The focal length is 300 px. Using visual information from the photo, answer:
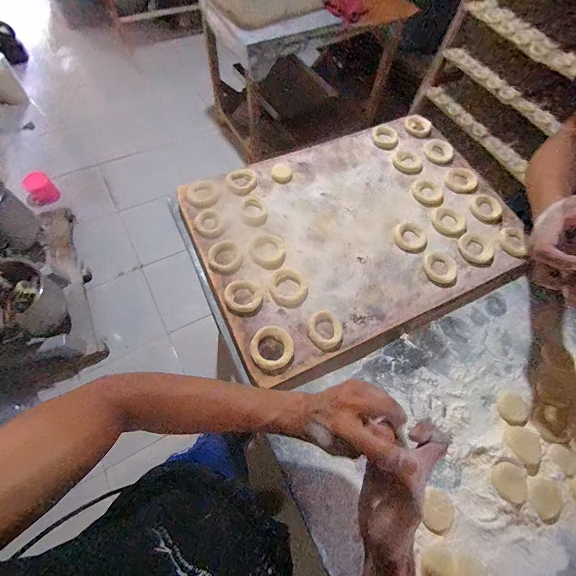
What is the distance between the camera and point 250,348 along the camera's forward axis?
1.544ft

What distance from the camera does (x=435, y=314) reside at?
546mm

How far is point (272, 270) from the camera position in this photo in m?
0.532

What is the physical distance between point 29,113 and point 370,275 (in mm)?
2499

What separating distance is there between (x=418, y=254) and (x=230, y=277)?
35.6cm

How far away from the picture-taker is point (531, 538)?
1.358 feet

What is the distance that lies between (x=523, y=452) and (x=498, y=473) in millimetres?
55

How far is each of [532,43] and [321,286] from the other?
1.470 meters

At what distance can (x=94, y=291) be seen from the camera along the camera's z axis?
1465 mm

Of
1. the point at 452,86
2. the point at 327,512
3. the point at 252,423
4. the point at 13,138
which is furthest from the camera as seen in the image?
the point at 13,138

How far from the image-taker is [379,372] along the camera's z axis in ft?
1.645

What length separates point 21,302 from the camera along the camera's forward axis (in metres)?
1.155

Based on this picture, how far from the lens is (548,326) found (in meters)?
0.559

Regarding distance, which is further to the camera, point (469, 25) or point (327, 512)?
point (469, 25)

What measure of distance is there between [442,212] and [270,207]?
351 millimetres

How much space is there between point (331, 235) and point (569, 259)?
345 millimetres

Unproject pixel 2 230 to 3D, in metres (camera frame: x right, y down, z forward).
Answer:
(-1.141, -0.231, 1.208)

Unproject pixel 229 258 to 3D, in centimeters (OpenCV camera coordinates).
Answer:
(-10.5, -5.3, 53.7)

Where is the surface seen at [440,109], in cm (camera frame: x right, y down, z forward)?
(84.5, -98.6, 166.7)

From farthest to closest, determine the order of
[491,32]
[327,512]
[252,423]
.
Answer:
1. [491,32]
2. [327,512]
3. [252,423]

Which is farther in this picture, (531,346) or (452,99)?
(452,99)

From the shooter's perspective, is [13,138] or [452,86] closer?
[452,86]

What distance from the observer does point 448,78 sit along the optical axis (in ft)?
5.166
